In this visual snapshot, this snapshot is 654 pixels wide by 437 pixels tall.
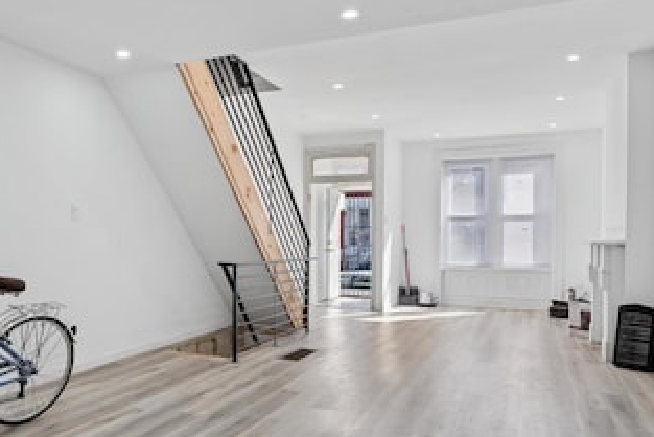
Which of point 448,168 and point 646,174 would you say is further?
point 448,168

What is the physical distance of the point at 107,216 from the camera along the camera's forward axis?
492 cm

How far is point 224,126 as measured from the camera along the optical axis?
210 inches

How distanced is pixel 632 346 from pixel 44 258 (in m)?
5.13

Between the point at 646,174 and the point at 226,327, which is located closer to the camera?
the point at 646,174

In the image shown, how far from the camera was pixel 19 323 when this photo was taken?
10.3ft

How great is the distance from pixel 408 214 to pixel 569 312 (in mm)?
3071

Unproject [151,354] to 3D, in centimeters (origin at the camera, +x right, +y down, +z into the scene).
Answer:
(-176, 135, 525)

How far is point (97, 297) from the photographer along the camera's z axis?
470 centimetres

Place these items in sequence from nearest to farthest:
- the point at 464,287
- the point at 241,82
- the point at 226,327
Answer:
the point at 241,82 < the point at 226,327 < the point at 464,287

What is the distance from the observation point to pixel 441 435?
3506mm

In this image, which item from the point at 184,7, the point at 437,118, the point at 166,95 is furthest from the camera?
the point at 437,118

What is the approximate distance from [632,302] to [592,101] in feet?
10.1

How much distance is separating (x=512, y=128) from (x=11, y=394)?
26.7ft

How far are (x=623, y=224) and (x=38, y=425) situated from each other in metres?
5.73

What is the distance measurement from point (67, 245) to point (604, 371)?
4774 millimetres

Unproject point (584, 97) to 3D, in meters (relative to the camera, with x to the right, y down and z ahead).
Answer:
(2.92, -1.43, 7.58)

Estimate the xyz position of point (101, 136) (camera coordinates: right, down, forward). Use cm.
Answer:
(-211, -76, 488)

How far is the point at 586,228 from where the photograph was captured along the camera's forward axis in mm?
9820

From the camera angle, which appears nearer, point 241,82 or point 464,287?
point 241,82

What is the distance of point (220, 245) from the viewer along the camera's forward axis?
20.7 feet

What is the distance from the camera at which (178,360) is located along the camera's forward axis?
5.03 meters

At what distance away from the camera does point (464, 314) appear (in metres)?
9.14
